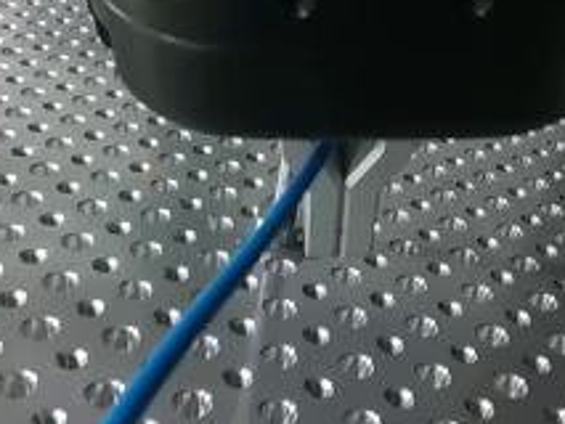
the spot at pixel column 457, row 194 to the spot at pixel column 319, row 372 depth separation: 9.5 centimetres
the spot at pixel column 14, row 109 to the spot at pixel column 473, row 292 depth separation: 5.8 centimetres
the spot at pixel column 407, row 327 to the spot at pixel column 226, row 420 depth separation: 4.1 centimetres
Euclidean distance the spot at pixel column 457, row 194 to the spot at pixel column 473, row 292: 5.9 centimetres
dist the spot at pixel column 226, row 420 to the spot at pixel column 407, row 327: 6.4 centimetres
